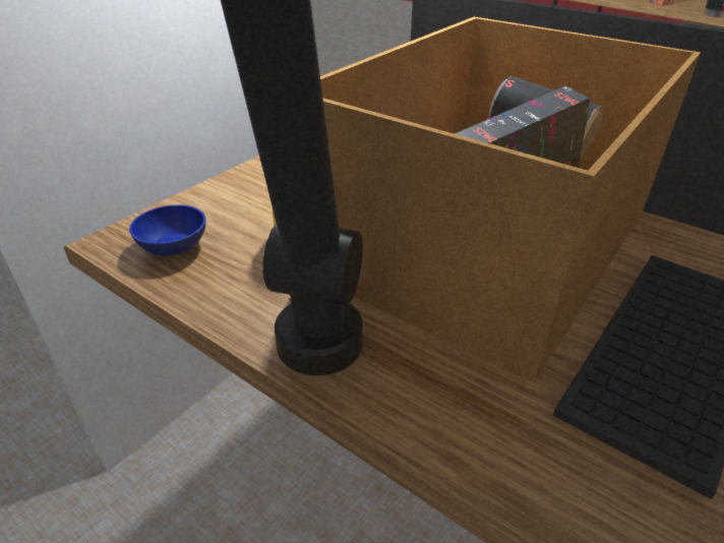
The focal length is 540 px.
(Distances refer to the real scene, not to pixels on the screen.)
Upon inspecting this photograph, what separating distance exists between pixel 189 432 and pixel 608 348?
1.074 m

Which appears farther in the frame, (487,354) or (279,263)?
(487,354)

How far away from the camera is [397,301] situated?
579 millimetres

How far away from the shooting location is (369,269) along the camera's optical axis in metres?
0.581

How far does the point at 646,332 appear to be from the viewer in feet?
1.808

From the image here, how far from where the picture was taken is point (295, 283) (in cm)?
46.9

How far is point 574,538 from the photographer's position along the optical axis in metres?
0.399

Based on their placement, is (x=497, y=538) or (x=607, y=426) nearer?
(x=497, y=538)

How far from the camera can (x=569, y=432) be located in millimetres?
473

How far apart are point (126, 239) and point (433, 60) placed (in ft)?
1.546

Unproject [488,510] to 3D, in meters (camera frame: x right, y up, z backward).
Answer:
(0.097, -0.184, -0.416)

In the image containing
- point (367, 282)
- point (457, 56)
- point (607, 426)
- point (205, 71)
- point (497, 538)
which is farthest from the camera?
point (205, 71)

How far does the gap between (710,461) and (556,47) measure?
54.5cm

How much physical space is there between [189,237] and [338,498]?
766mm

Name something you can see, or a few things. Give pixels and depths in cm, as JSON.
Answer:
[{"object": "keyboard", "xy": [671, 372], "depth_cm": 50.8}, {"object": "bowl", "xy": [169, 229], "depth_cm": 71.9}]

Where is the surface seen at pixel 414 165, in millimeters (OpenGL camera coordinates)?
(46, 94, -477)

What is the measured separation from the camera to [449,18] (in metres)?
1.095

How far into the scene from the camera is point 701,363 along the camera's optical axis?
0.516 metres
